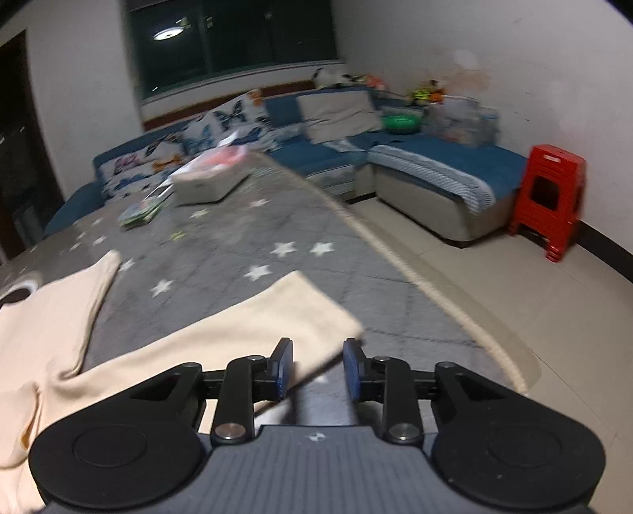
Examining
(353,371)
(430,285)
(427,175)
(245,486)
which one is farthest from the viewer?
(427,175)

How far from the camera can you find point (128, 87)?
1.54 m

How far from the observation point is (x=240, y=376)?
8.3 cm

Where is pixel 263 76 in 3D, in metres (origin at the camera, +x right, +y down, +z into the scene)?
(-0.475, -1.656, 2.306)

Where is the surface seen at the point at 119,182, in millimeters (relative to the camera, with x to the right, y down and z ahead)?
(-1286, -508, 1583)

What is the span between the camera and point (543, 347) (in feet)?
2.62

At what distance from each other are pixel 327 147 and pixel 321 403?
6.123 feet

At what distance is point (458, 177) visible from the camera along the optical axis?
118.9cm

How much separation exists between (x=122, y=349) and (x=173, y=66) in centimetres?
291.7

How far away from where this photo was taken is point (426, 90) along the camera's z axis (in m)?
1.84

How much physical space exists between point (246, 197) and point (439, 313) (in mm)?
320

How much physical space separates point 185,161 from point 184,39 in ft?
4.89

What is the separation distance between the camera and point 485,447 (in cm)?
4.2

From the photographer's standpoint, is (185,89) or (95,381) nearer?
(95,381)

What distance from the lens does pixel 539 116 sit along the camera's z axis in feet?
3.96

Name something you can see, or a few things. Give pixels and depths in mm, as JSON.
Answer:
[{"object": "sleeve", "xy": [246, 328], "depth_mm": 184}]

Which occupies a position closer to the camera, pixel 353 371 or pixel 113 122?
pixel 353 371

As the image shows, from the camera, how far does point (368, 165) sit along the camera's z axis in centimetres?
169.5
